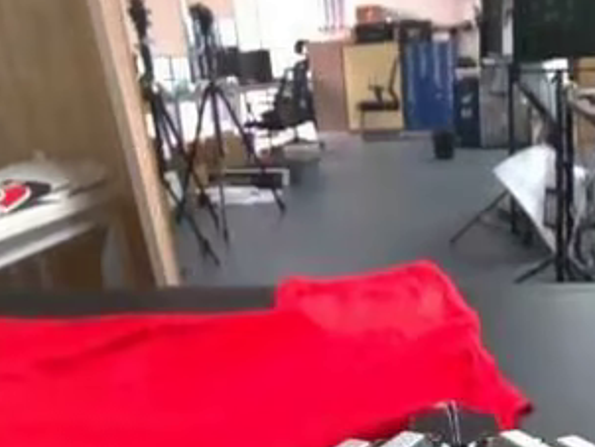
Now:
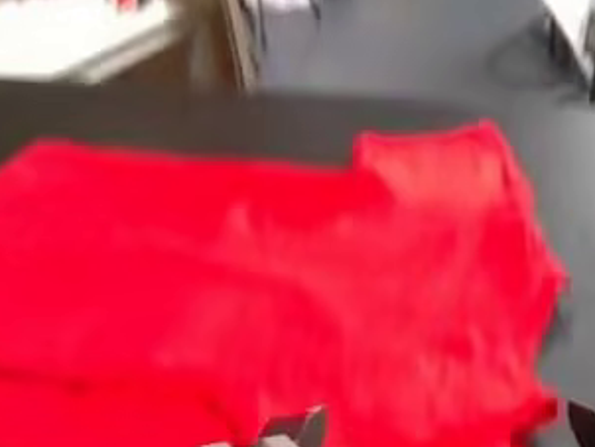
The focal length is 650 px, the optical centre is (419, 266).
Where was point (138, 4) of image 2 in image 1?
[31, 201]
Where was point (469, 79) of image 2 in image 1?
[433, 261]
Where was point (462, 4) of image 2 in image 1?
[423, 191]
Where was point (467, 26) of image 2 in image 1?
[430, 210]
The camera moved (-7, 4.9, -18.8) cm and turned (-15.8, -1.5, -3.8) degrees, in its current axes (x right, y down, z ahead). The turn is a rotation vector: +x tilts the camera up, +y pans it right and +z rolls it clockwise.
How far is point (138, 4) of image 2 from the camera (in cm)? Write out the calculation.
Same point in image 1: (31, 201)
Lens distortion: small
With the camera's turn undone = (31, 201) rotated by (15.8, 1.5, 3.8) degrees = (38, -15)
Shift in x = 38 - 138 = -100 px
Pixels from centre = 38 - 419 = -381 px
Depth = (focal length * move right - pixels from centre * move ahead) / shift = (650 * (-7) - (-381) * (-18.8)) / (-100) = (-4550 - 7162.8) / (-100) = -11712.8 / (-100) = 117.1 cm
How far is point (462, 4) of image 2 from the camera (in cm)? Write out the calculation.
Same point in image 1: (423, 191)
Lens distortion: small
With the camera's turn undone = (423, 191) rotated by (15.8, 1.5, 3.8) degrees = (453, -1)
Shift in x = 453 - 462 = -9 px, too small to triangulate
Depth: about 459.0 cm
